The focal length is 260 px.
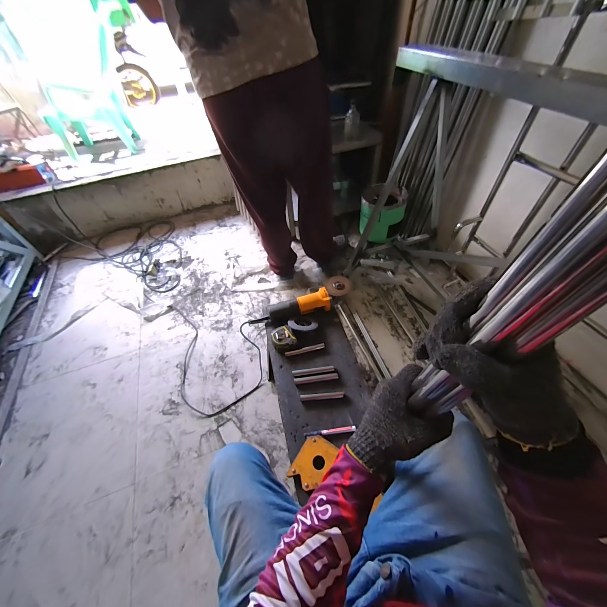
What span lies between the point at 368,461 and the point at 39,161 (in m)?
2.426

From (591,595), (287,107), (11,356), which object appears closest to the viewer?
(591,595)

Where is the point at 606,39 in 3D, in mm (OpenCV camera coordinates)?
(837, -729, 710)

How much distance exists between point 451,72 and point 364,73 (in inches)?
39.15

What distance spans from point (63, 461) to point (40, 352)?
0.644 metres

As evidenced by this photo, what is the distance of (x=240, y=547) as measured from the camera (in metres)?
0.426

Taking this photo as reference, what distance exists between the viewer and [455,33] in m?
1.028

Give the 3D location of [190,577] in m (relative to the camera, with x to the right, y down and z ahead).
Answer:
(-0.342, 0.833, 0.781)

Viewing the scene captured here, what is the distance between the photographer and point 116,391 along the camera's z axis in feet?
3.787

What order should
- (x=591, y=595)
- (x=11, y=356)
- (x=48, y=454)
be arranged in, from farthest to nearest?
(x=11, y=356) → (x=48, y=454) → (x=591, y=595)

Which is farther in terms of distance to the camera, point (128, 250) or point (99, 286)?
point (128, 250)

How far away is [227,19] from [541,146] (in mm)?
1096

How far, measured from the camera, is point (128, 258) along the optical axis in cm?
169.8

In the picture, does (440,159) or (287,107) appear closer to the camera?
(287,107)

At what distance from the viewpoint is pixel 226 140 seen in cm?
90.8

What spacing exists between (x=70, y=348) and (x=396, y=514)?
1.603 meters

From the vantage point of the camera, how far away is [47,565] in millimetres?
795

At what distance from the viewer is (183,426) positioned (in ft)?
3.438

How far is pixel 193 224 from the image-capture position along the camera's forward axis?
192.8 centimetres

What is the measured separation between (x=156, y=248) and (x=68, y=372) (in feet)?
2.907

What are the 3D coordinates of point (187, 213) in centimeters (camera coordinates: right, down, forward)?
(-90.6, -70.4, 200.7)

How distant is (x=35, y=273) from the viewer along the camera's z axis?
159.2 centimetres

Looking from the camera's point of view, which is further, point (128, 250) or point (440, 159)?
point (128, 250)
